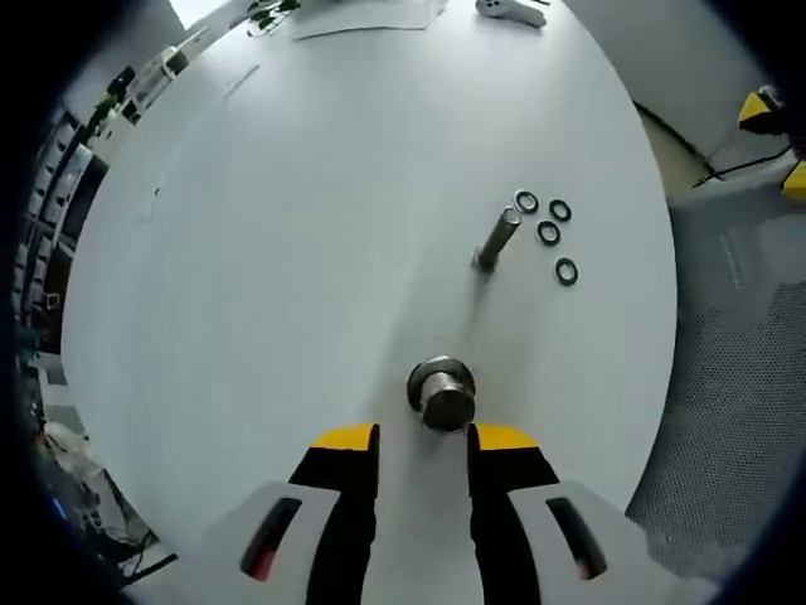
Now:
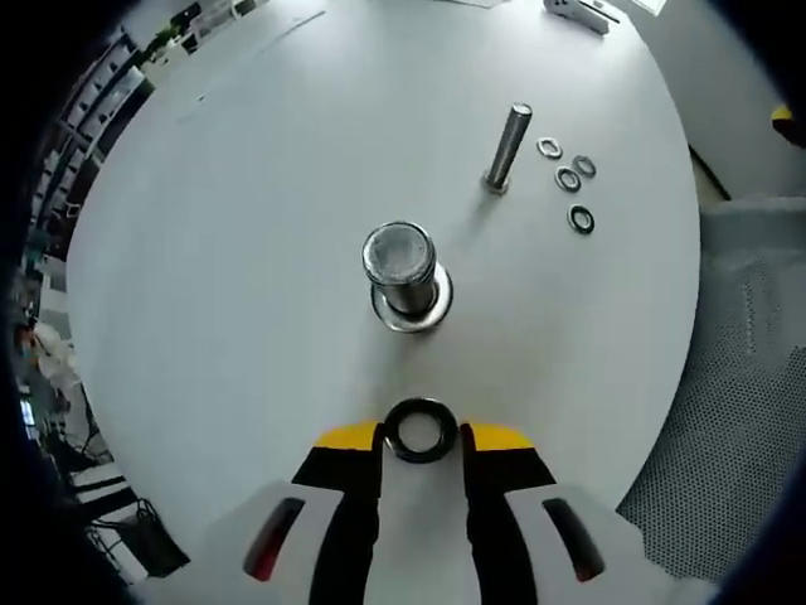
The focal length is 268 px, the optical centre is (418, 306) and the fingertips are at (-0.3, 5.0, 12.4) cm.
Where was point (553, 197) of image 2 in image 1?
[537, 254]
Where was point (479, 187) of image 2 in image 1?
[470, 269]
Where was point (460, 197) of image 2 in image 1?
[454, 287]
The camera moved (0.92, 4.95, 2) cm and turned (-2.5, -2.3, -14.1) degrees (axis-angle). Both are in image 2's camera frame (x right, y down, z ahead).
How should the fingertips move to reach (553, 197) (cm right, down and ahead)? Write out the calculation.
In image 1: (537, 254)
Lens distortion: too large to triangulate
Depth ≈ 14.1 cm
Right of the camera ≈ 8.4 cm
Down from the camera ≈ -6.8 cm
Offset = (right, down, depth) - fingertips = (8.4, -6.8, 14.1) - (-0.3, 5.0, 12.4) = (8.7, -11.8, 1.7) cm
Between the fingers? no
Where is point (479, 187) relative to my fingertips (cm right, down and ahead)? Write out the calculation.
In image 1: (470, 269)
Lens distortion: too large to triangulate
Depth ≈ 14.2 cm
Right of the camera ≈ 3.5 cm
Down from the camera ≈ -6.9 cm
Offset = (right, down, depth) - fingertips = (3.5, -6.9, 14.2) - (-0.3, 5.0, 12.4) = (3.8, -11.9, 1.8) cm
Between the fingers? no
